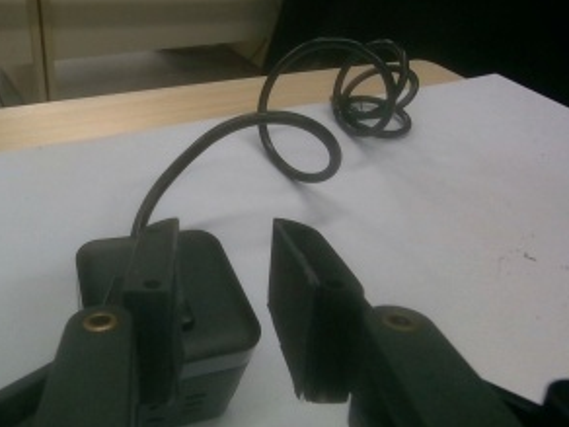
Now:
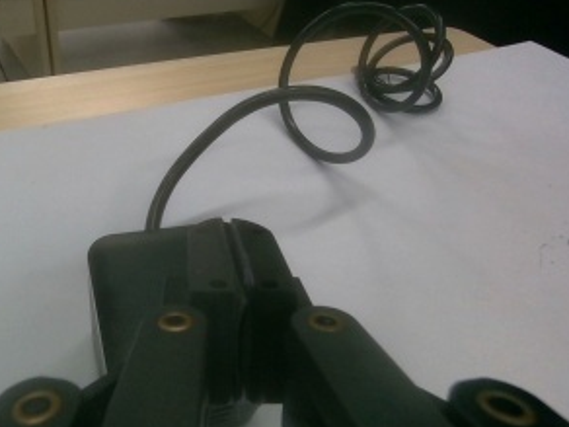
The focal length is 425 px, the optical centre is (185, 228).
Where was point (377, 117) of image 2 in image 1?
[348, 141]
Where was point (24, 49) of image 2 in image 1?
[21, 78]
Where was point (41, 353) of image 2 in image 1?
[32, 352]
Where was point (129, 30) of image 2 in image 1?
[123, 60]
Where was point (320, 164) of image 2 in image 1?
[296, 184]
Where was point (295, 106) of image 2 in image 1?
[272, 130]
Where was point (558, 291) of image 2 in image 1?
[514, 299]
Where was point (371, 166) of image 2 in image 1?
[343, 186]
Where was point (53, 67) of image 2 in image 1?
[48, 94]
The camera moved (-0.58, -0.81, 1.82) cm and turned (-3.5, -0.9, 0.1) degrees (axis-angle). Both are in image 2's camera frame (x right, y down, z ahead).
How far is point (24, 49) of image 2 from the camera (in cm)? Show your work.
Match in image 1: (21, 78)
Lens distortion: small
Without the rotation = (21, 78) rotated by (3.5, 0.9, -0.1) degrees = (25, 49)
Shift in x = 25 - 24 = 1 px, too small to triangulate
Estimated depth ≈ 132.2 cm
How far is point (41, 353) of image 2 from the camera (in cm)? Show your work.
Match in image 1: (32, 352)
Lens distortion: small
Without the rotation = (32, 352) rotated by (3.5, 0.9, -0.1) degrees = (42, 324)
Shift in y = 324 - 353 = -29 px
Pixels from centre = 324 - 228 = 96 px
Depth = (focal length × move down - pixels from centre × move ahead) / shift = (425 × (-0.81) - 96 × 1.82) / (-29) = (-344.25 - 174.72) / (-29) = -518.97 / (-29) = 17.9 cm
